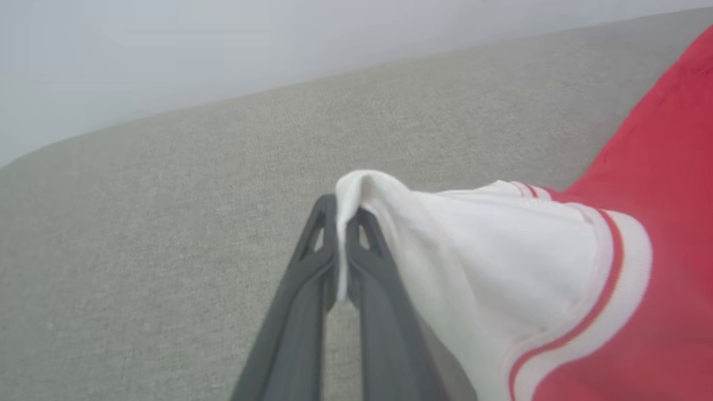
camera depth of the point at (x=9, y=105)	0.56 metres.
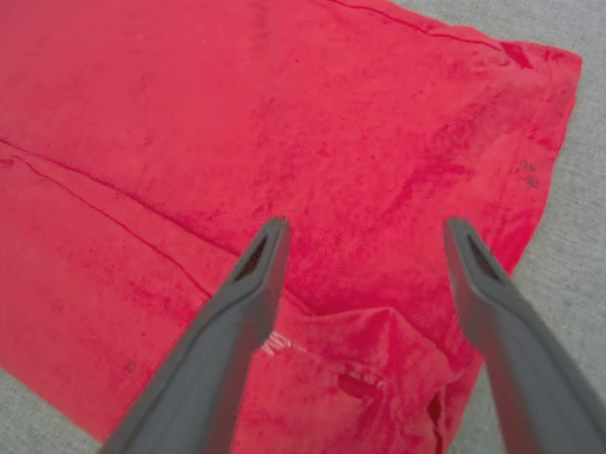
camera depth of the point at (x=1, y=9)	0.26 metres.
